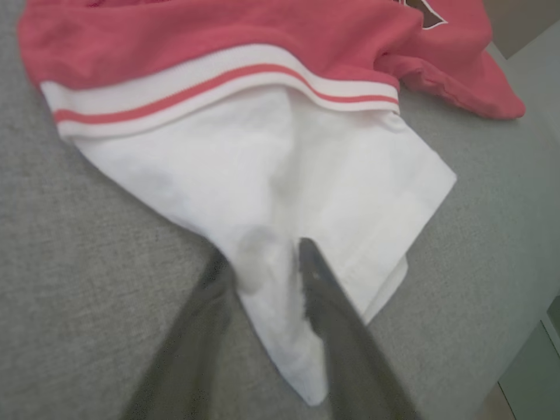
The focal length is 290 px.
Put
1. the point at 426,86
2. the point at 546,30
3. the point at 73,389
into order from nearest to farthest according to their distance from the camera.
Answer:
the point at 73,389 < the point at 426,86 < the point at 546,30

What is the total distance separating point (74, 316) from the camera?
2.82 inches

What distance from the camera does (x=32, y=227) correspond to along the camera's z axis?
0.239 ft

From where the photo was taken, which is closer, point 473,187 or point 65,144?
point 65,144

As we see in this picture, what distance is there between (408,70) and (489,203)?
0.392 feet

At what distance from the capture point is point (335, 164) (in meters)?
0.138

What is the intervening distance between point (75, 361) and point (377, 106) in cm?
16.3

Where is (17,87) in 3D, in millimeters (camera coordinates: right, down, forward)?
(-82, -39, 83)

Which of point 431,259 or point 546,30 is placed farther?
point 546,30

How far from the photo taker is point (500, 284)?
0.196m

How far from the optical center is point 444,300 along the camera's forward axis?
0.159 m

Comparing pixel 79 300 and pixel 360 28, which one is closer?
pixel 79 300

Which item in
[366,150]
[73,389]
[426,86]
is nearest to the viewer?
[73,389]

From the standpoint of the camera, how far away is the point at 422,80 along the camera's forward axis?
194 mm

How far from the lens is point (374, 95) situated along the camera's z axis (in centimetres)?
15.3

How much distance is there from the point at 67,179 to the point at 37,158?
10 millimetres

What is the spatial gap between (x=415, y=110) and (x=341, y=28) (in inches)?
3.48

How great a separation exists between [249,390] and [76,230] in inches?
2.96

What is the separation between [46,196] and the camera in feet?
0.253

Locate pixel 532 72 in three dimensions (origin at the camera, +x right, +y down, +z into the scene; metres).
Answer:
(0.620, -0.338, 0.709)

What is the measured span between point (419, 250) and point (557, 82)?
84.3 cm

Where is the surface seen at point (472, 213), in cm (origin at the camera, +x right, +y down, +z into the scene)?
(13.4, 0.2, 20.2)

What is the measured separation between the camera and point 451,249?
17.5 centimetres
